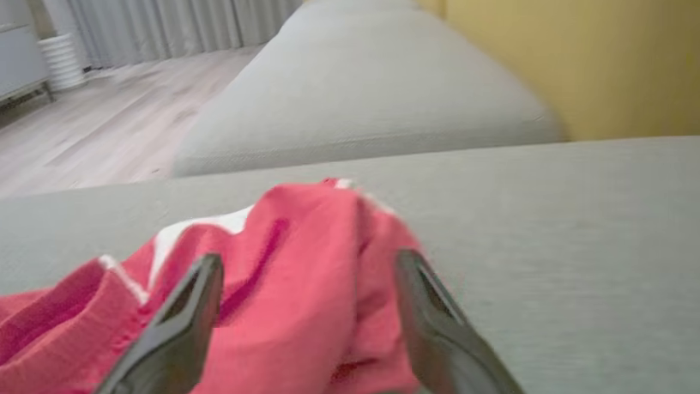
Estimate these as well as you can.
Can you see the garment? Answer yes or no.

Yes

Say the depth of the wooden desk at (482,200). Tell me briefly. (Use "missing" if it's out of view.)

missing

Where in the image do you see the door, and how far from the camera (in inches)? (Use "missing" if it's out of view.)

missing

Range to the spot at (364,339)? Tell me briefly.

It's roughly 6.7 inches from the lens.

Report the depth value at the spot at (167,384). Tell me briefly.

Estimated at 3.0 inches.

